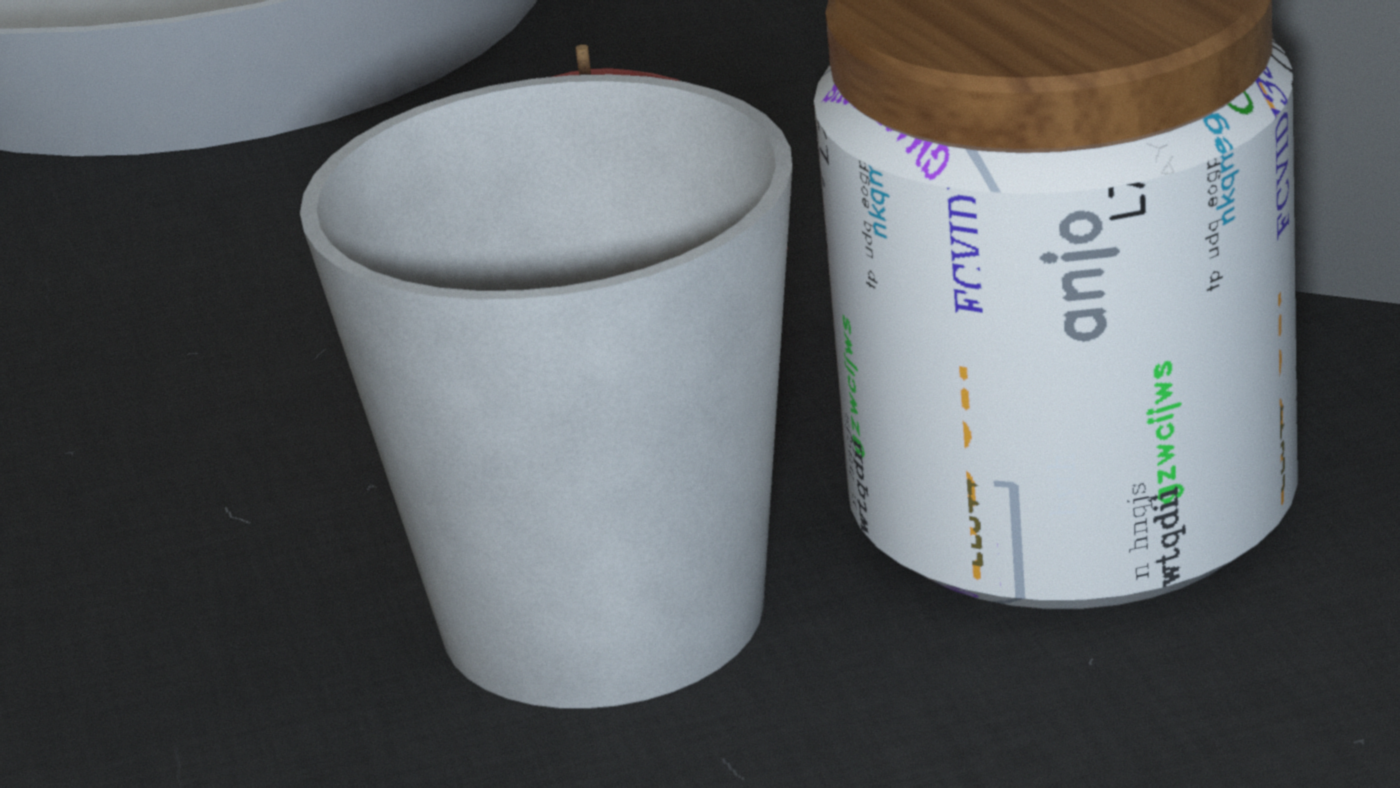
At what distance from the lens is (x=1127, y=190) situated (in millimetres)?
621

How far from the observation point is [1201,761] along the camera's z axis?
626 millimetres

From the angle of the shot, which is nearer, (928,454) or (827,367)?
(928,454)

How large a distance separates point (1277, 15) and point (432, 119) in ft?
0.618

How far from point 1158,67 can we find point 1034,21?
0.097 ft

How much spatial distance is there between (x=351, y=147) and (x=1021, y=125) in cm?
12.8

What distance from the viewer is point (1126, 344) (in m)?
0.636

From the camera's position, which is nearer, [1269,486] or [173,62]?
[1269,486]

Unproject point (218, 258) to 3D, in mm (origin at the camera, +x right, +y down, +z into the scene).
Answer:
(-115, -32, 835)

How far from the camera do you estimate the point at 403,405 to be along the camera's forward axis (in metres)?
0.627

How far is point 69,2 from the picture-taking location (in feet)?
3.184

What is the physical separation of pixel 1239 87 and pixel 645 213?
12.0cm

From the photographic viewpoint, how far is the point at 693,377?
0.620 metres

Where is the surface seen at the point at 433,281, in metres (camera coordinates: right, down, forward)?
(-0.052, -0.022, 0.678)

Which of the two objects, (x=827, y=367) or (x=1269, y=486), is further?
(x=827, y=367)

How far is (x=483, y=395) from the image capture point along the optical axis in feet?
2.015

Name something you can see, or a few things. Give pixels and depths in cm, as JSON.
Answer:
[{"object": "jar", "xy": [1061, 288], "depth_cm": 63.0}]

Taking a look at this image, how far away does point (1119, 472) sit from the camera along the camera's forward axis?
2.131 ft
